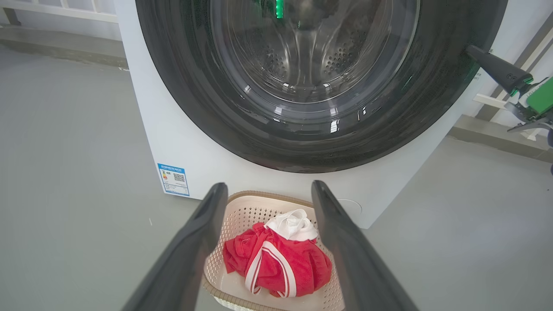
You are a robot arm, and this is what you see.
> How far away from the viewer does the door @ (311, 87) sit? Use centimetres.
39.5 cm
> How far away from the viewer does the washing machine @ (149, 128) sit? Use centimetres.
44.4 cm
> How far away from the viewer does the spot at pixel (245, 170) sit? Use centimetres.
49.6 cm
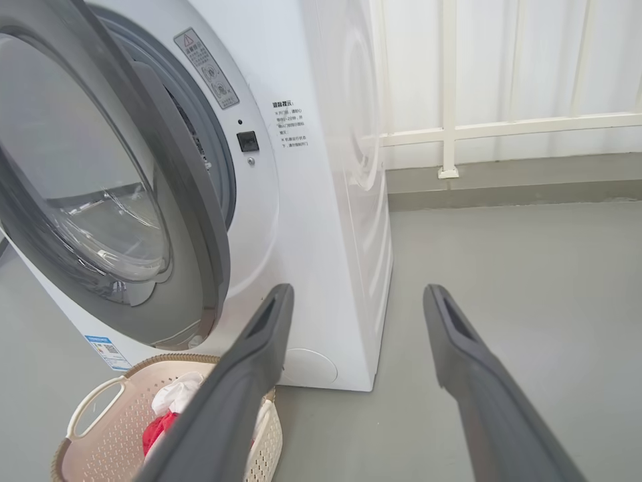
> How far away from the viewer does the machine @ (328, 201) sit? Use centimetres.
39.6 cm
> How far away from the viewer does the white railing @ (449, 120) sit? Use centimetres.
118.9 cm
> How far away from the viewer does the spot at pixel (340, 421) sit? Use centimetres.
56.3 cm
